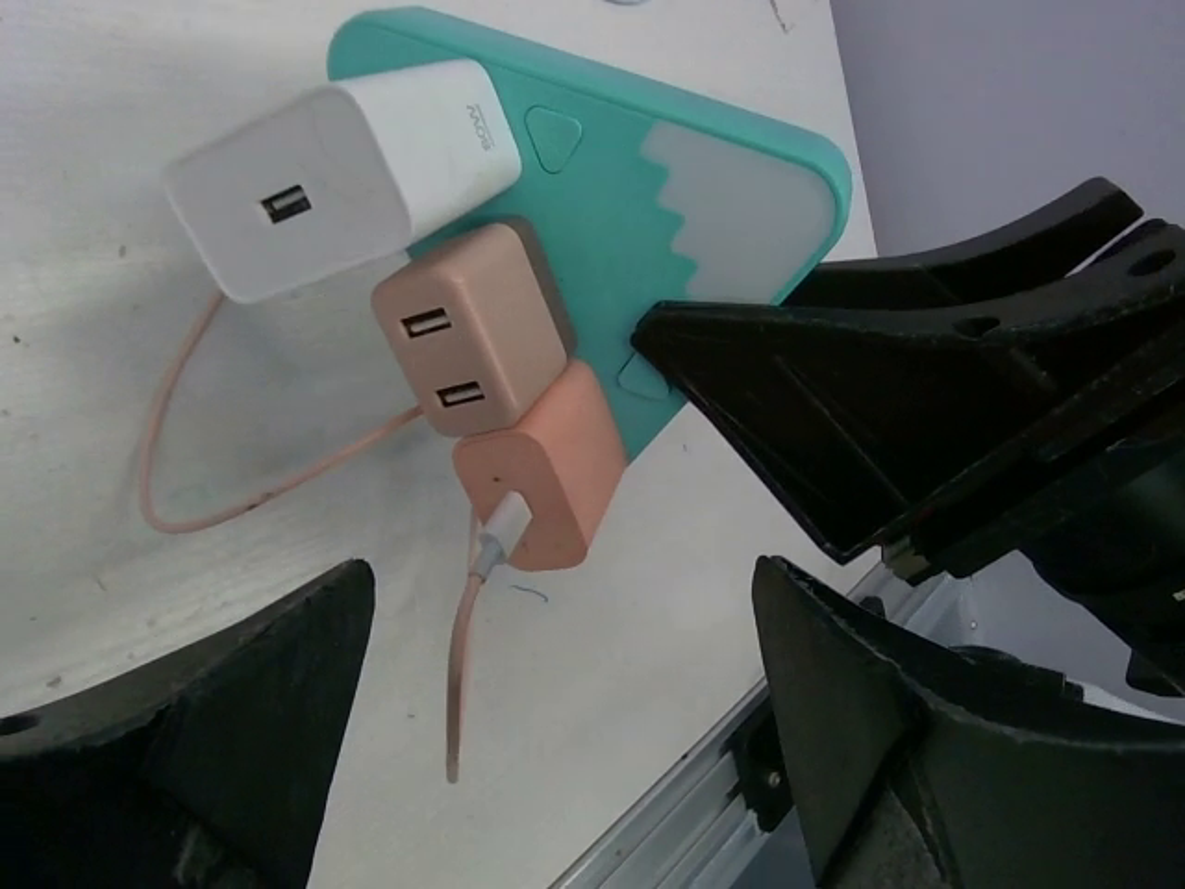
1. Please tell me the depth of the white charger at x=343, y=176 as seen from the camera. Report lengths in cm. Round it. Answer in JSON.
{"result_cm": 13}
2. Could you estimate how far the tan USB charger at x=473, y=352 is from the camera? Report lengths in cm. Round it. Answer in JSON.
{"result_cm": 16}
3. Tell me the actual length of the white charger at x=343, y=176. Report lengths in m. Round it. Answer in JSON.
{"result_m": 0.07}
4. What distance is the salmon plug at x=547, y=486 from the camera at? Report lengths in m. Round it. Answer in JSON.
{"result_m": 0.17}
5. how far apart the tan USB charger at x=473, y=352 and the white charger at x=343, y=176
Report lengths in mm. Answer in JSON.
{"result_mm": 42}
